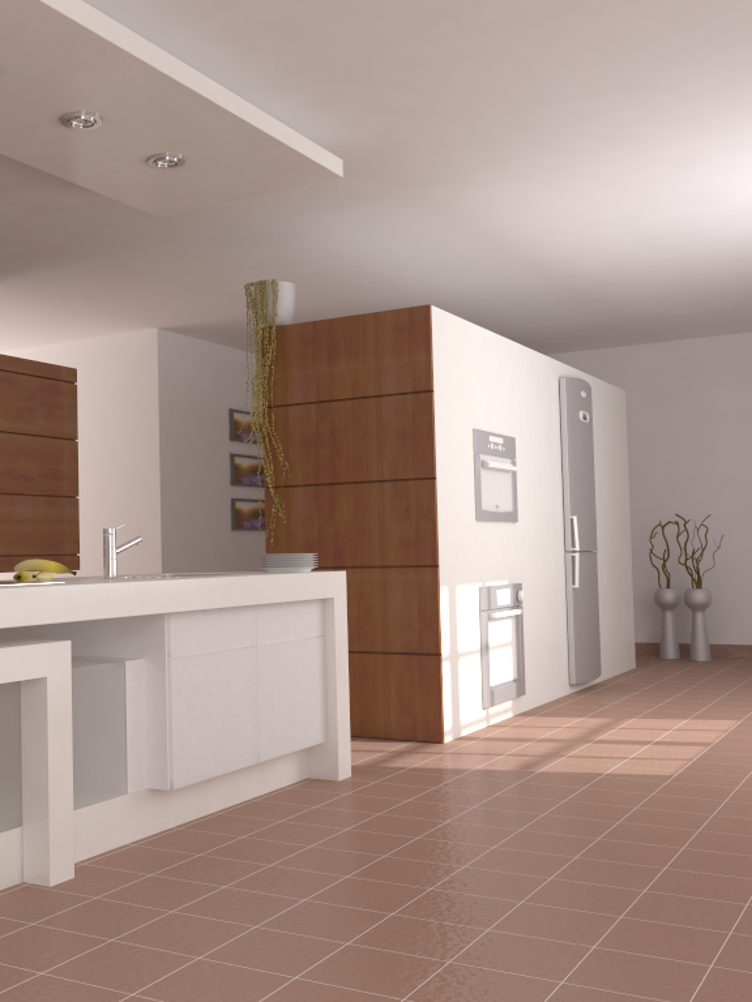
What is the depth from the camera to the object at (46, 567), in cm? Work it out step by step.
Edge pixels: (15, 567), (70, 569)
Actual span across the line of sight ≈ 17.6 cm
Span in the image = √((70 − 15)² + (569 − 567)²) = 55 px
Focal length ≈ 1160 px
Depth = focal length × actual span ÷ span in the image = 1160 × 17.6 ÷ 55 = 371.2 cm
